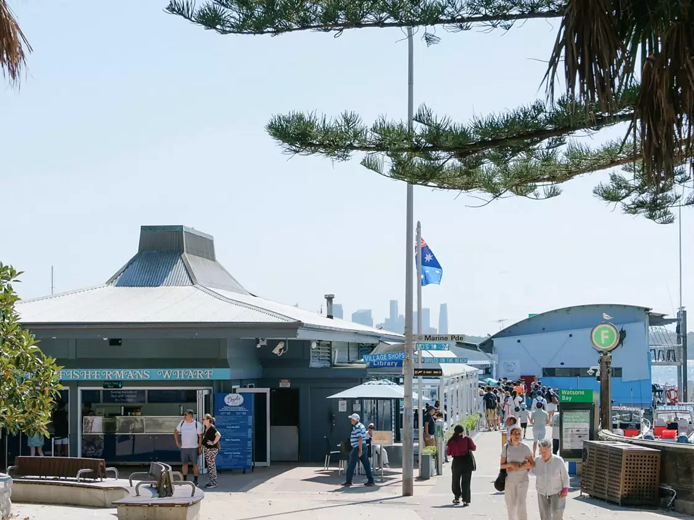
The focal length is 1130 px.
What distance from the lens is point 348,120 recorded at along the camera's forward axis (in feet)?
42.6

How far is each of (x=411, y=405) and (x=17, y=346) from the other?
8.71m

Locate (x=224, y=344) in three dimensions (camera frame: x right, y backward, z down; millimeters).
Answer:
(-2947, -27057, 2029)

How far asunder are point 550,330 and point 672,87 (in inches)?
2791

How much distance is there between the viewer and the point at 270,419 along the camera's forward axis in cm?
3059

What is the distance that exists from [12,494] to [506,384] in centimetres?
3834

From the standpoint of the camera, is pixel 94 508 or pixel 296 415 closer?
pixel 94 508

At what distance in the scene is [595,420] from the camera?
82.5 ft

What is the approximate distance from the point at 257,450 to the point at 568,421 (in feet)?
26.8

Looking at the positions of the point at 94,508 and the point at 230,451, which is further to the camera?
the point at 230,451

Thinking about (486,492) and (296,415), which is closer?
(486,492)

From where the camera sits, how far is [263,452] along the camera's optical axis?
1140 inches

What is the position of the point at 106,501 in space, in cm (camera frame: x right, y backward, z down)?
(-418, -1952, 421)

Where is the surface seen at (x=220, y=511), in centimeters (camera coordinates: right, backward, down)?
(-221, -1962, 438)

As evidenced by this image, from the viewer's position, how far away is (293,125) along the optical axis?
12931mm

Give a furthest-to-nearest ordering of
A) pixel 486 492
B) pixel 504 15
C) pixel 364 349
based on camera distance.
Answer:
1. pixel 364 349
2. pixel 486 492
3. pixel 504 15

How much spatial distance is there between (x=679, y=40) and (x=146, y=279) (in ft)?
84.2

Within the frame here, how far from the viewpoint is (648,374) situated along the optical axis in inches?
2681

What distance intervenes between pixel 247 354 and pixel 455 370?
15.0 m

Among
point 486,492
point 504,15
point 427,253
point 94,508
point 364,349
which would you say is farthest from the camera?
point 364,349

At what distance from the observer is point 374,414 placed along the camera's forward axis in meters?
31.7

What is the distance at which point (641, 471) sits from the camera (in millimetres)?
20645

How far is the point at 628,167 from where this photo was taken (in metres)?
14.6
